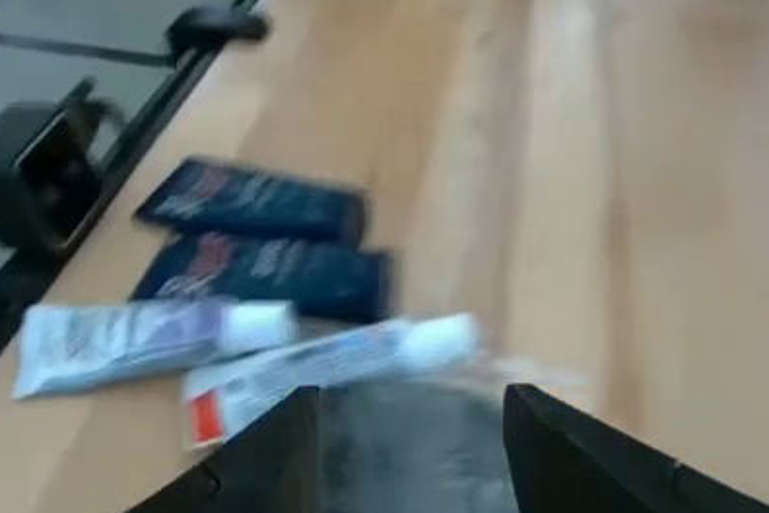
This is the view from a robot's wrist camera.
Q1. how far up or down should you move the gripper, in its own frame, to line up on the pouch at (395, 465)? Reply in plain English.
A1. The gripper's vertical error to the pouch at (395, 465), expressed in its own frame, is 0.066 meters down.

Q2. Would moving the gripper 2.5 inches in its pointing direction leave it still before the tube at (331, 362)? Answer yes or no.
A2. Yes.

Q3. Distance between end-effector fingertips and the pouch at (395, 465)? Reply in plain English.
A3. Distance from the claw tips to the pouch at (395, 465) is estimated at 0.102 meters.

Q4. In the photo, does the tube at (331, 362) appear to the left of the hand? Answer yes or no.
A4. Yes.

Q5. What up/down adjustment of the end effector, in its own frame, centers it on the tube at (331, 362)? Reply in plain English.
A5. For the arm to point straight at the tube at (331, 362), its up/down shift in the end effector's frame is 0.038 meters down.

